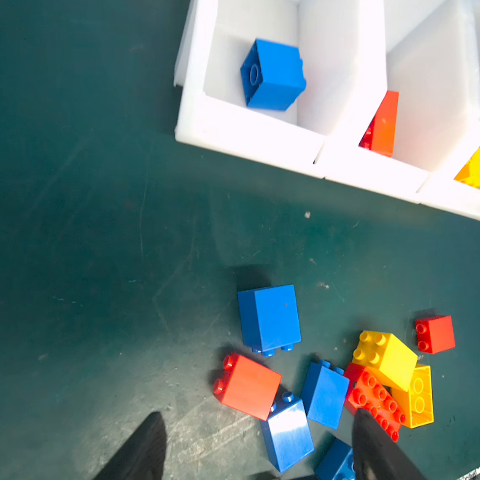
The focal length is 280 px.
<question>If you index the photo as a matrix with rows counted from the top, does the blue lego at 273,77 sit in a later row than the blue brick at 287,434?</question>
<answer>No.</answer>
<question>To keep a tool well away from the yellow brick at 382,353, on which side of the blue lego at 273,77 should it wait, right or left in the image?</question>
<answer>Left.</answer>
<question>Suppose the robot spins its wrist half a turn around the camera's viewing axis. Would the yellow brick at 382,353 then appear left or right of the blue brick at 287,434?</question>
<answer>Left.</answer>
